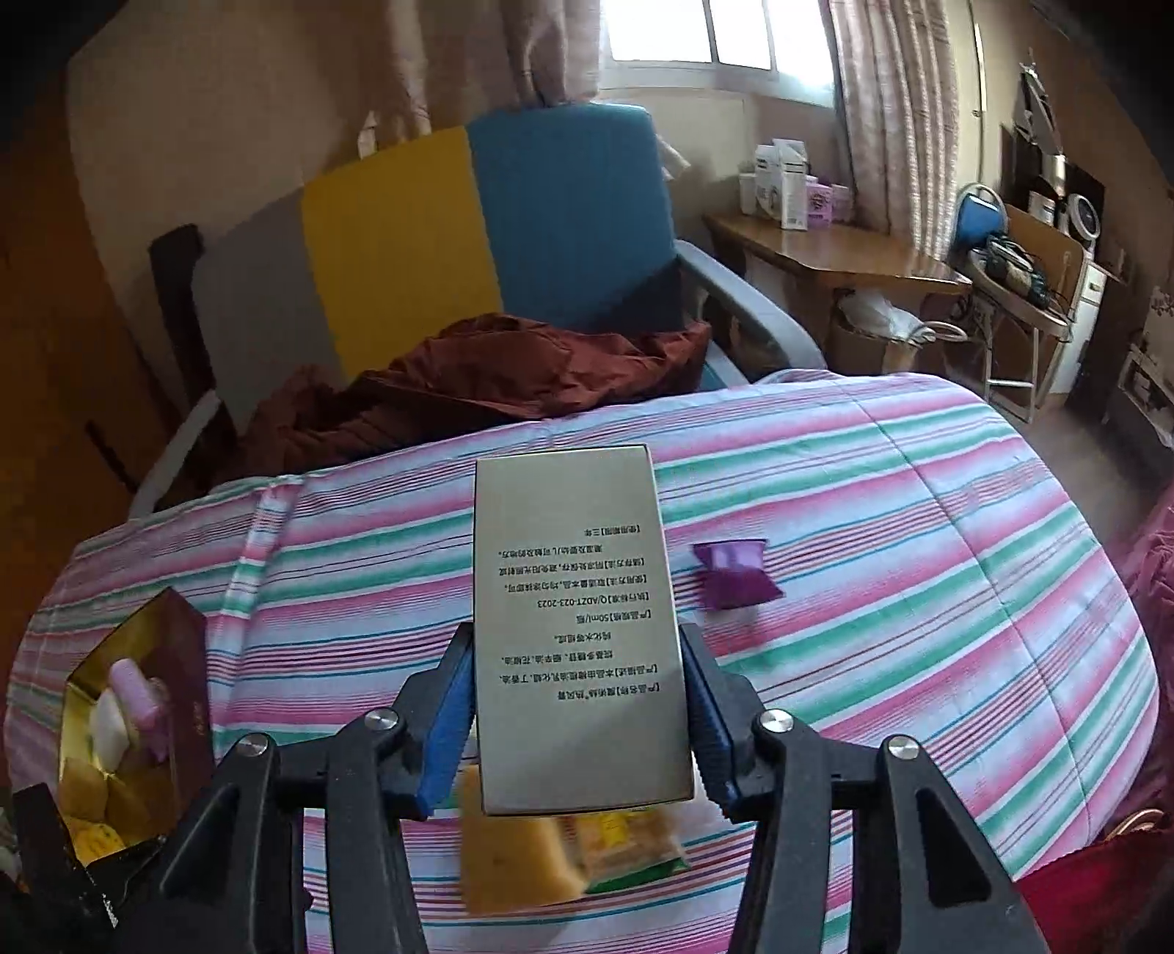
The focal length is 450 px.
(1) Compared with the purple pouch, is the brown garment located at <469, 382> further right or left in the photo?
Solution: left
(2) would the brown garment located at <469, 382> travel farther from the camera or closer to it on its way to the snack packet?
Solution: closer
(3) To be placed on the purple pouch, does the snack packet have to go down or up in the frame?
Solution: up
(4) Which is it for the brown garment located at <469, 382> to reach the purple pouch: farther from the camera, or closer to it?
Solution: closer
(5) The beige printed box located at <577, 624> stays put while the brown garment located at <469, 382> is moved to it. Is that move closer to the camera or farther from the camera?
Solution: closer
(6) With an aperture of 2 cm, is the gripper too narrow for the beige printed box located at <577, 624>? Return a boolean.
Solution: true
